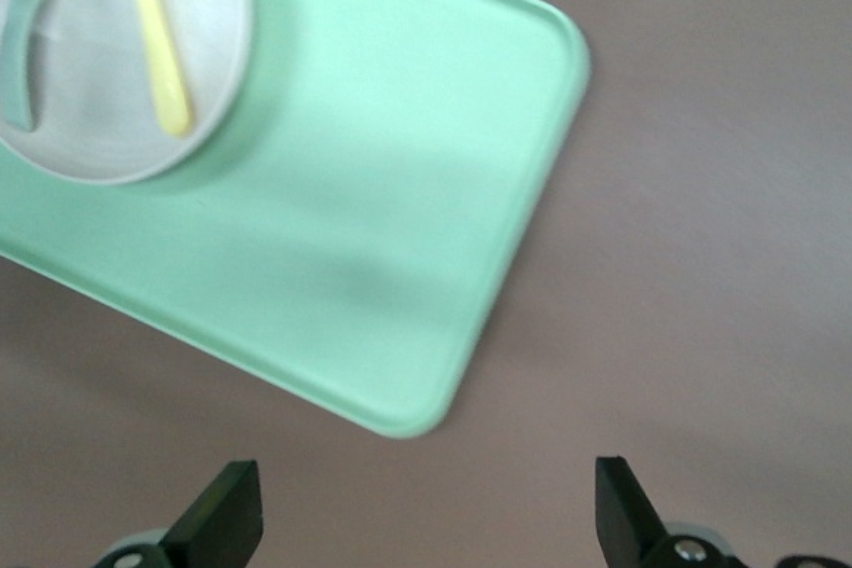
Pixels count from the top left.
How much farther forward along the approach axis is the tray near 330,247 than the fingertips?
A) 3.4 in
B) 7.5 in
B) 7.5 in
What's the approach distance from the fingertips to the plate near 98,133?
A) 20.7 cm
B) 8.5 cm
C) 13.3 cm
A) 20.7 cm
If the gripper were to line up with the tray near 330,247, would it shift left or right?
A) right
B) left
B) left
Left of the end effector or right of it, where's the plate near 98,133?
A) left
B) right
A) left
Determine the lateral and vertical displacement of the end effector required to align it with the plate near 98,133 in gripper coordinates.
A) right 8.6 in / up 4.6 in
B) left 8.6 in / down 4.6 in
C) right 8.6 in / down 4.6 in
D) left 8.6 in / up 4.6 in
D) left 8.6 in / up 4.6 in
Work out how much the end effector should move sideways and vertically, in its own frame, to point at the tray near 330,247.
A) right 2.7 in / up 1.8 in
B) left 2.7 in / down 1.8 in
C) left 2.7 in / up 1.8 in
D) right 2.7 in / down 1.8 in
C) left 2.7 in / up 1.8 in
